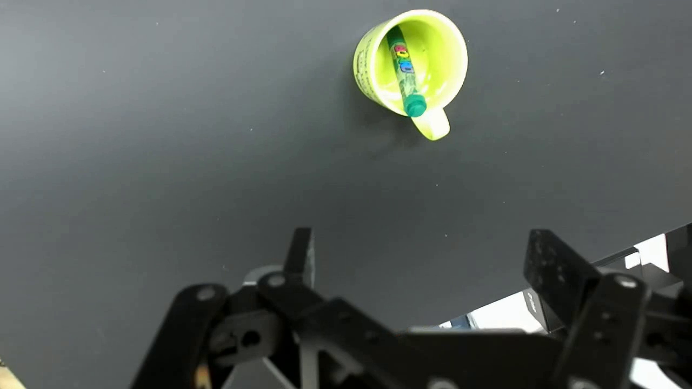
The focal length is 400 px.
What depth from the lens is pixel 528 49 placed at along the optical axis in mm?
448

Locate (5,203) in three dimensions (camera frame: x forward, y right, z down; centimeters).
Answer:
(41.4, -35.6, 0.8)

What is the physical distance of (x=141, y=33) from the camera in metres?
0.38

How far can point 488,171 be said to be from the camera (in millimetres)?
490

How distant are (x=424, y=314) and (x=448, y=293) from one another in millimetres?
45

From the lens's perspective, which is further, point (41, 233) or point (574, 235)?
point (574, 235)

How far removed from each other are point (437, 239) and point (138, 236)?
14.04 inches

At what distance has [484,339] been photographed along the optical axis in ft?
0.31

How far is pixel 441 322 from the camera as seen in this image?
1.816 ft

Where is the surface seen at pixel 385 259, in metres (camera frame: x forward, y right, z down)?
(0.507, 0.048, 0.080)

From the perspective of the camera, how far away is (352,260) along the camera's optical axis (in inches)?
19.69

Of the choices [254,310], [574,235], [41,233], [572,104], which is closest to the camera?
[254,310]

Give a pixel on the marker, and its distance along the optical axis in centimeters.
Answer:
(404, 69), 35.8 centimeters

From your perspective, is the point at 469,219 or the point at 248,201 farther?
the point at 469,219

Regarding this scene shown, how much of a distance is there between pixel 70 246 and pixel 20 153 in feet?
0.36

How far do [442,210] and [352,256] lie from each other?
127 mm

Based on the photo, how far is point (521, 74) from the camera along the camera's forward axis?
17.95 inches

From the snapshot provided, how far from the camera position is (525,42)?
1.460ft
